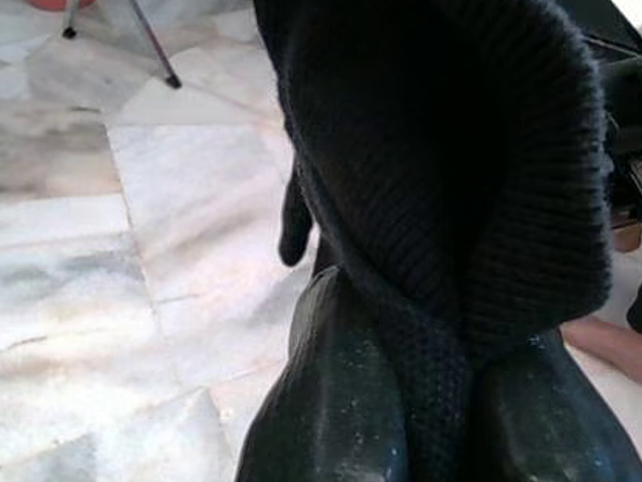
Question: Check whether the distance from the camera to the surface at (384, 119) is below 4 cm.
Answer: no

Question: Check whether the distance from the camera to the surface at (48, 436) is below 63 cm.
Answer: no

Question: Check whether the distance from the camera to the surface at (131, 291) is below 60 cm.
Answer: no

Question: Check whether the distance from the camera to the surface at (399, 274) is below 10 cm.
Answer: yes

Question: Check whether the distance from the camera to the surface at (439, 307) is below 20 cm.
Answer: yes

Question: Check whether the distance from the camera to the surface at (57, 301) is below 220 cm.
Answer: yes

